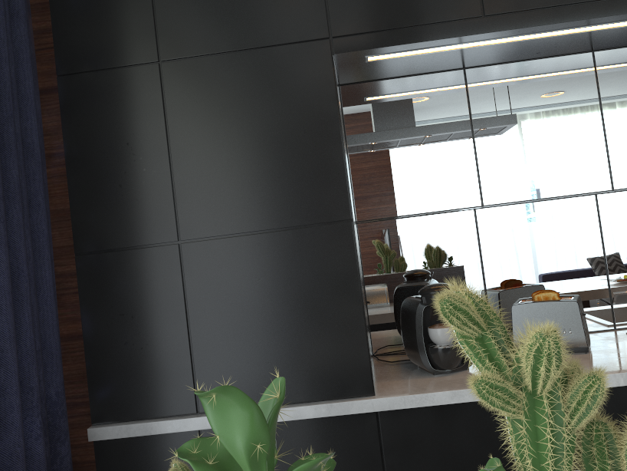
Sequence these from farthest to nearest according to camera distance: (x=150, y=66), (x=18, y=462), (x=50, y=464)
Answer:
(x=150, y=66) → (x=50, y=464) → (x=18, y=462)

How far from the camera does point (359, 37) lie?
2173 mm

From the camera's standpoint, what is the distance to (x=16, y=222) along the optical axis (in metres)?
1.96

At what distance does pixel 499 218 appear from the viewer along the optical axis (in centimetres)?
281

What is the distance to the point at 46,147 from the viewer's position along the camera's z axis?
2.26 meters

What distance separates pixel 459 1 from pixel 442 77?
1.63 feet

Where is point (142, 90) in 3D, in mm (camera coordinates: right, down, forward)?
(-569, -480, 2229)

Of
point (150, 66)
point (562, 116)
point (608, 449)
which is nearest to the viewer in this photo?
point (608, 449)

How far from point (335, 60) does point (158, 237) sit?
2.74 ft

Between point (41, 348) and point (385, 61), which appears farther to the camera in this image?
point (385, 61)

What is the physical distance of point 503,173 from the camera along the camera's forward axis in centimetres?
261

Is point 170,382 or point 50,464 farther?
point 170,382

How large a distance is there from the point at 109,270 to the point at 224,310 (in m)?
0.40

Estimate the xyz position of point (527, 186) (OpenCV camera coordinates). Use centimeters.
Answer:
(83, -19, 261)

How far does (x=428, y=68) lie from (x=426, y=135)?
0.26m

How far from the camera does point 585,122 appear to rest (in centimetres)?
259

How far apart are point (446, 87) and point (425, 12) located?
0.51 metres

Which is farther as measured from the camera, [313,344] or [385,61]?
[385,61]

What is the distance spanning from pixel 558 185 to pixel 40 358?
6.32ft

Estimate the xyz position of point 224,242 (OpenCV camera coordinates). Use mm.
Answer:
(-291, 20, 2213)

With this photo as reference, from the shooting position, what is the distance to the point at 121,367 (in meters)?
2.24

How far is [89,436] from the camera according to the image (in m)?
2.22

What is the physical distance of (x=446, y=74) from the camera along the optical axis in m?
2.62
